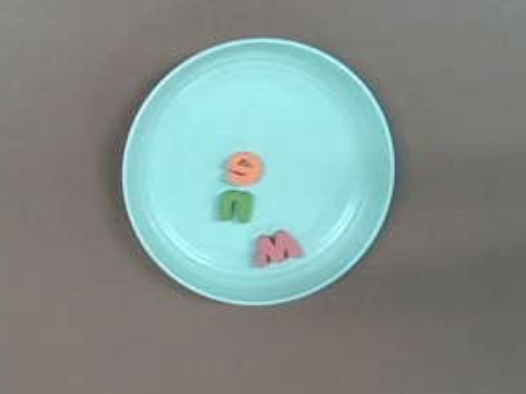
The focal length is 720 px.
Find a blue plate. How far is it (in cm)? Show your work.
Position in the image: (275, 98)
Edges: (123, 172), (393, 172)
Apparent span = 393 - 123 = 270 px
Physical span ≈ 19.7 cm
Distance = focal length * physical span / apparent span = 720 * 19.7 / 270 = 52.5 cm
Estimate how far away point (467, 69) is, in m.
0.53
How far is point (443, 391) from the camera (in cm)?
58.4
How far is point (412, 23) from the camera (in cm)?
51.8
